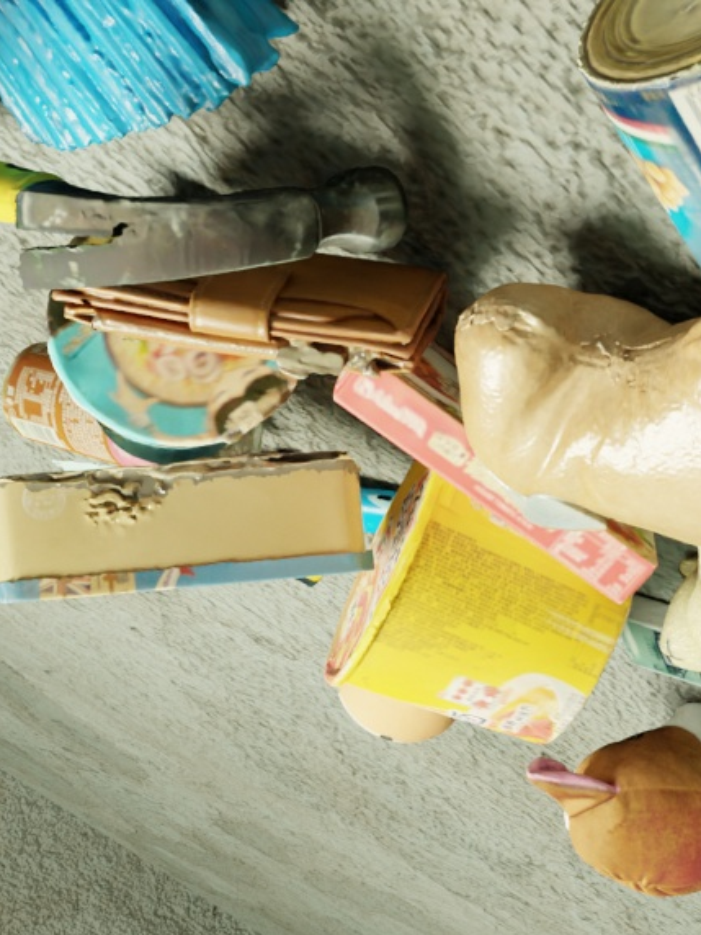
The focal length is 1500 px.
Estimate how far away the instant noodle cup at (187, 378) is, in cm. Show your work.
Opposite edges: (46, 325), (293, 391)
Real size parallel to the image plane ≈ 11.6 cm
Size in the image = sqrt((293 - 46)^2 + (391 - 325)^2) = 256 px
Depth = focal length * real size / size in the image = 1500 * 11.6 / 256 = 68.0 cm
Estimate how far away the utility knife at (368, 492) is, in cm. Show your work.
Opposite edges: (58, 461), (377, 531)
Real size parallel to the image plane ≈ 18.4 cm
Size in the image = sqrt((377 - 58)^2 + (531 - 461)^2) = 327 px
Depth = focal length * real size / size in the image = 1500 * 18.4 / 327 = 84.4 cm
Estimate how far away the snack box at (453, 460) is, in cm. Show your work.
Opposite edges: (345, 366), (642, 584)
Real size parallel to the image plane ≈ 15.8 cm
Size in the image = sqrt((642 - 345)^2 + (584 - 366)^2) = 368 px
Depth = focal length * real size / size in the image = 1500 * 15.8 / 368 = 64.4 cm
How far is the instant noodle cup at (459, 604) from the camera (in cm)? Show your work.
Opposite edges: (356, 577), (583, 705)
Real size parallel to the image plane ≈ 12.5 cm
Size in the image = sqrt((583 - 356)^2 + (705 - 577)^2) = 261 px
Depth = focal length * real size / size in the image = 1500 * 12.5 / 261 = 71.8 cm
